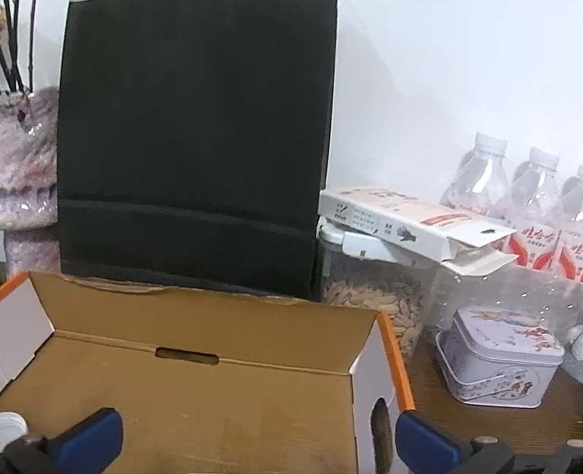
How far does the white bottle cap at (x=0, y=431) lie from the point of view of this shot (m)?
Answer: around 0.22 m
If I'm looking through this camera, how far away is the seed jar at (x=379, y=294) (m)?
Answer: around 0.37 m
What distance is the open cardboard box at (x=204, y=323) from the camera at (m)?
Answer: around 0.35 m
